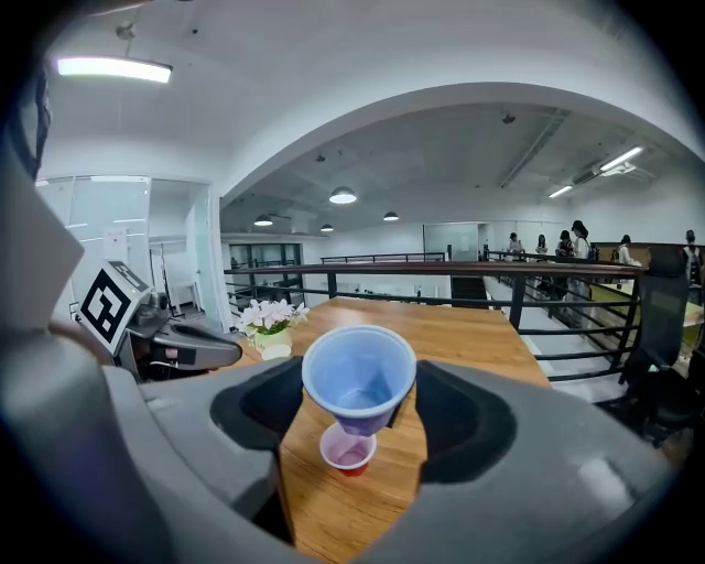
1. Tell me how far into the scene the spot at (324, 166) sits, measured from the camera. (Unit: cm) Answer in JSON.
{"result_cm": 343}
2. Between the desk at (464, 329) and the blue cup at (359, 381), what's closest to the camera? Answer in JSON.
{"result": "blue cup"}
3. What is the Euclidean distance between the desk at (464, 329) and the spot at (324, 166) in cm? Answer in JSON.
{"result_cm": 416}
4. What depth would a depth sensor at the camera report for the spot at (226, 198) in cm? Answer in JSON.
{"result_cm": 211}
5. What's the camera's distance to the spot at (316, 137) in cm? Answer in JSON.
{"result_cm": 120}
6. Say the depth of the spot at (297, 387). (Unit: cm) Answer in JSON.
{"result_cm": 8}
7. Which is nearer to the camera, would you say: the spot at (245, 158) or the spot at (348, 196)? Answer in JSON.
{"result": "spot at (245, 158)"}
